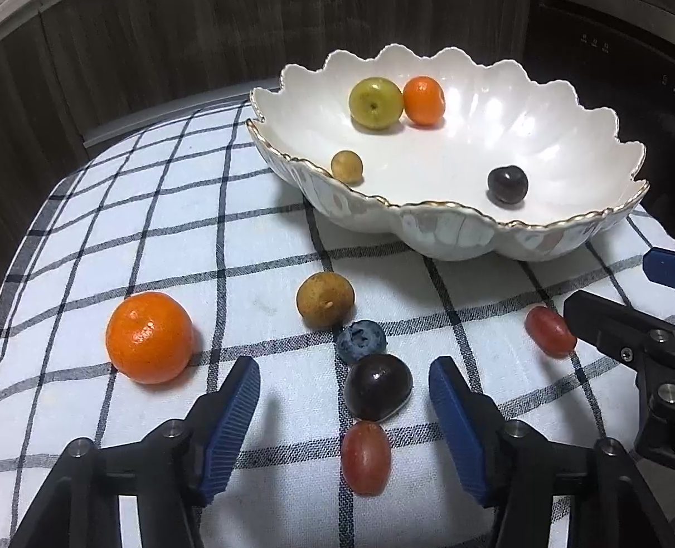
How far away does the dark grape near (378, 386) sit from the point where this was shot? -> Measured from the camera, the dark grape near (378, 386) is 4.8 in away.
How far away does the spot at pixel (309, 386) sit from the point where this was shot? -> Measured from the camera, the spot at pixel (309, 386) is 5.7 in away.
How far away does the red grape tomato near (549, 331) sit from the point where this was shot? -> Measured from the camera, the red grape tomato near (549, 331) is 5.5 in away.
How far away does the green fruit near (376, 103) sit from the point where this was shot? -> Measured from the camera, the green fruit near (376, 103) is 10.1 in away.
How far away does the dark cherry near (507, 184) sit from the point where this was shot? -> Measured from the camera, the dark cherry near (507, 184) is 7.7 in away.
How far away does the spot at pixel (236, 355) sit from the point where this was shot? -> Measured from the camera, the spot at pixel (236, 355) is 6.2 in away.
